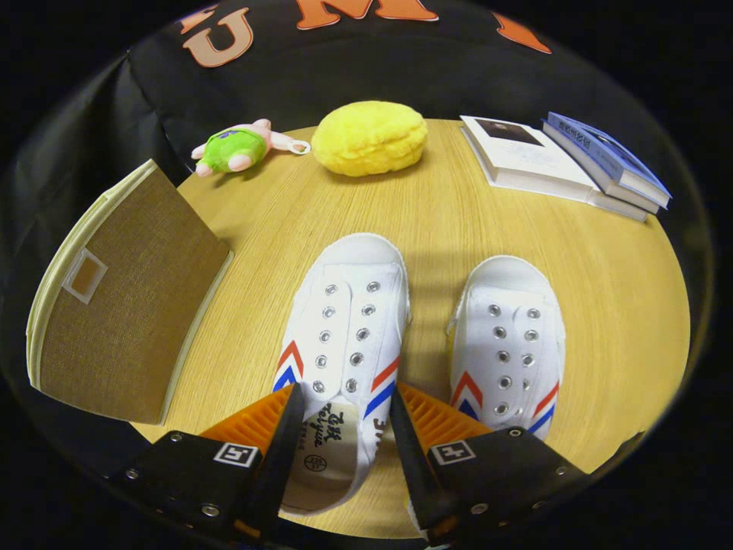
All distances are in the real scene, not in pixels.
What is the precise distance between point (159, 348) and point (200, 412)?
0.082 metres

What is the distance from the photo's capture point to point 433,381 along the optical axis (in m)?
0.171

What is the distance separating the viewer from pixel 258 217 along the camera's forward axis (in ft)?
1.052

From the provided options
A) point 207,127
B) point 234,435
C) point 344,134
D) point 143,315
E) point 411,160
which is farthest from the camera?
point 207,127

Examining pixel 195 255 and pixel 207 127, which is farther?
pixel 207 127

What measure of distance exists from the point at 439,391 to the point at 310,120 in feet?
2.611

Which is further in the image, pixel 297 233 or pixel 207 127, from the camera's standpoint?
pixel 207 127

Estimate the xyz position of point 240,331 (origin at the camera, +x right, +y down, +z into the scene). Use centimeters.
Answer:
(-12.4, 6.4, 22.1)

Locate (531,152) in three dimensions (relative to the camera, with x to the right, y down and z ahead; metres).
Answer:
(0.240, -0.201, 0.256)

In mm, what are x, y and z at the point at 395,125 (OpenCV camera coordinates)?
(38, -198, 240)

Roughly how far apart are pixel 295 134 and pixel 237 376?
59.4 centimetres

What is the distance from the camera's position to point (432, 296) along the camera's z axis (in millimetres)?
213

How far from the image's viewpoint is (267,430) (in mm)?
79

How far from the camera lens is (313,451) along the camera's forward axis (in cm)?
10.1

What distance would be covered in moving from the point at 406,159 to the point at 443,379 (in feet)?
0.895

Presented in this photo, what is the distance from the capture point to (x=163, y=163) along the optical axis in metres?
0.659

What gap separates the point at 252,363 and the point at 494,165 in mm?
358

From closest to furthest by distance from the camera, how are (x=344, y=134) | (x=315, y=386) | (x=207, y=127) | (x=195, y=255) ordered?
1. (x=315, y=386)
2. (x=195, y=255)
3. (x=344, y=134)
4. (x=207, y=127)

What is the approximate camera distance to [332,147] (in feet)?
0.839

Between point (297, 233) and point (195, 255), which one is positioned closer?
point (195, 255)

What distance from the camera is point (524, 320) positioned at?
0.437ft

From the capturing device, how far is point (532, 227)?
22.9 cm

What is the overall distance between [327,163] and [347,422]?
29.9cm
